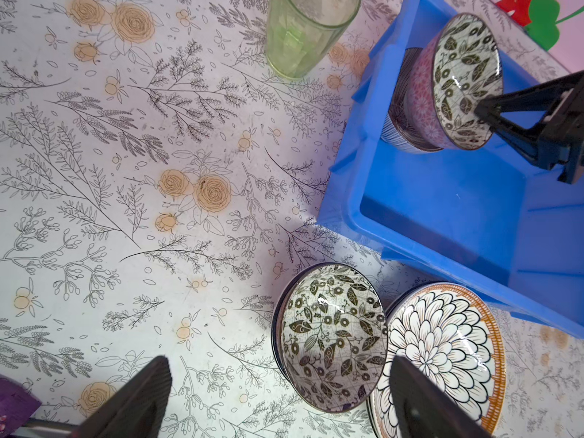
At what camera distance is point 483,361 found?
32.9 centimetres

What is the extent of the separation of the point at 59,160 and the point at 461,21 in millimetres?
401

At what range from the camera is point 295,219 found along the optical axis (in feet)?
0.970

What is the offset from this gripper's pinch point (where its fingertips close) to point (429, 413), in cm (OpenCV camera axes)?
(4.4, -0.4, -2.3)

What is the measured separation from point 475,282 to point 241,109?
0.300 meters

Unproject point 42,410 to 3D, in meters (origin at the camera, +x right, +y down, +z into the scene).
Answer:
(-0.221, 0.157, 0.198)

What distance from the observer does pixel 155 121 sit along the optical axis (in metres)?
0.255

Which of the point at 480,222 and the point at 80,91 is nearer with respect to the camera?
the point at 80,91

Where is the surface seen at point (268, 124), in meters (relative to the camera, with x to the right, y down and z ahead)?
(-0.030, -0.104, 0.297)

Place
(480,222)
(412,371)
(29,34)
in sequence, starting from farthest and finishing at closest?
(480,222), (29,34), (412,371)

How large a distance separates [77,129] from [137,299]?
16.4 centimetres

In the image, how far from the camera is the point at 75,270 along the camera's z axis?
218mm

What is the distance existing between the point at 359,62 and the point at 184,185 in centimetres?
28.1

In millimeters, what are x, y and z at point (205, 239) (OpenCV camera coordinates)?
(-94, 21, 259)

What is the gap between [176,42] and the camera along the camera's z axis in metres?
0.271

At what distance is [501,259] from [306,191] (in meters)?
0.333

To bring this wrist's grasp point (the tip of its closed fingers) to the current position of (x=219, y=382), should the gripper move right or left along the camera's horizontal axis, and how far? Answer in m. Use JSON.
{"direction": "left", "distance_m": 0.071}

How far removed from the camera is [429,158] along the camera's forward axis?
366mm

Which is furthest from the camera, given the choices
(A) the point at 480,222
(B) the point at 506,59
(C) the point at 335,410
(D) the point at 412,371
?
(A) the point at 480,222

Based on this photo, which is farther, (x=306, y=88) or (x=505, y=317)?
(x=505, y=317)

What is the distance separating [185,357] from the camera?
241 mm

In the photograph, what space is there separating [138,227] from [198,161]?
0.087 metres

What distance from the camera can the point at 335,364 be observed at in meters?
0.251

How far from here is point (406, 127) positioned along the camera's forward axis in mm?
279

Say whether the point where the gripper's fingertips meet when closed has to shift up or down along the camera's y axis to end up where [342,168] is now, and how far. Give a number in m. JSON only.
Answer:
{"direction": "up", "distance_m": 0.104}

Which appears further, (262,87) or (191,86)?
(262,87)

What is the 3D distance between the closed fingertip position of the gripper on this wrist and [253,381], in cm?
20.6
